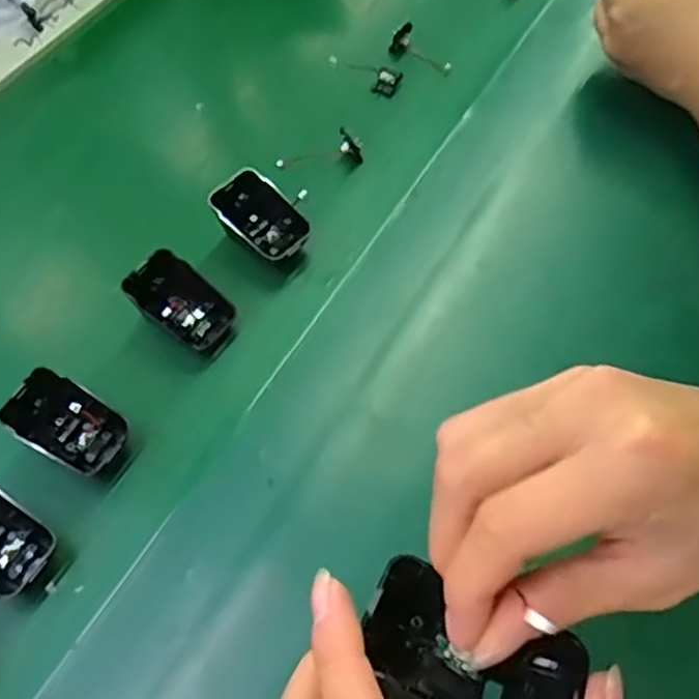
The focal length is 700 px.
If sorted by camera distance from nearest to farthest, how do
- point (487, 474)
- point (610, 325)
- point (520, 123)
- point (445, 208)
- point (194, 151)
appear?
point (487, 474) < point (610, 325) < point (445, 208) < point (520, 123) < point (194, 151)

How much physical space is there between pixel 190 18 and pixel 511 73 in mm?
382

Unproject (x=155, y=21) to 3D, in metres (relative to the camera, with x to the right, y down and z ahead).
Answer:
(-0.207, -0.350, 0.761)

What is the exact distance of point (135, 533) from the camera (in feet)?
1.407

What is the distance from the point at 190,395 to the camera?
0.470 m

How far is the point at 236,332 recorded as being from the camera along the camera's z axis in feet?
1.565

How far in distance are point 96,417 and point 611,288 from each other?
13.53 inches

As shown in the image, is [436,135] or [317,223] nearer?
[317,223]

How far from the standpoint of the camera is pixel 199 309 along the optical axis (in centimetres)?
46.8

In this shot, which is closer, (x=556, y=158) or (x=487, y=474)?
(x=487, y=474)

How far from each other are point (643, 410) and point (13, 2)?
744 millimetres

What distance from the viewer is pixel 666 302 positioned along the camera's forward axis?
0.466m

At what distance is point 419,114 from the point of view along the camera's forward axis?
0.601 meters

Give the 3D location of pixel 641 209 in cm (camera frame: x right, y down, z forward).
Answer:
(21.7, -10.3, 52.9)

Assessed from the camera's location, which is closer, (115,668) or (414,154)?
(115,668)

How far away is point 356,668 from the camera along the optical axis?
0.645ft

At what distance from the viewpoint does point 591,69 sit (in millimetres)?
619

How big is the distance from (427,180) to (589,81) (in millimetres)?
203

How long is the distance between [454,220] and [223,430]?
8.85 inches

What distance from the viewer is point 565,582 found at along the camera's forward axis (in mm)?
212

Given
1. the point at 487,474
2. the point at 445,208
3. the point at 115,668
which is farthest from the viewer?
the point at 445,208

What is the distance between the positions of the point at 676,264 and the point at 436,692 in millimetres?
381

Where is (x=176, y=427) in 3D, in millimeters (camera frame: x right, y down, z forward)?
(-115, 52, 462)
